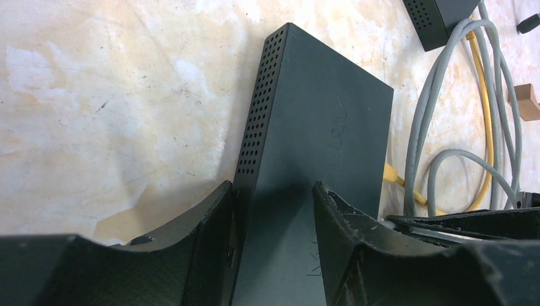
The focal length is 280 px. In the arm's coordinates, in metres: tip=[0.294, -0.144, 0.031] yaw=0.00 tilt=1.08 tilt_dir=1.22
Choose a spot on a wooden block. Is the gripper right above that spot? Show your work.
Wooden block: pixel (527, 103)
Where the gripper would land: (274, 188)
Offset right in the picture ≈ 0.431 m
Offset up in the picture ≈ 0.117 m
Picture right, in the arm's axes = (cos(yaw), sin(yaw)) = (cos(0.00), sin(0.00)) = (1.000, 0.000)
Picture up, in the arm's axes = (-sin(yaw), cos(yaw)) = (0.000, 1.000)
Move = offset right × picture right + offset up × picture up = 0.431 × (1.000, 0.000) + 0.117 × (0.000, 1.000) = (0.431, 0.117) m
Goal = tip + move = (0.294, -0.144) + (0.431, 0.117) = (0.725, -0.027) m
Length of the move = √(0.431² + 0.117²) = 0.447 m
Lined up (within 0.02 m)? 0.447 ≥ 0.02, so no
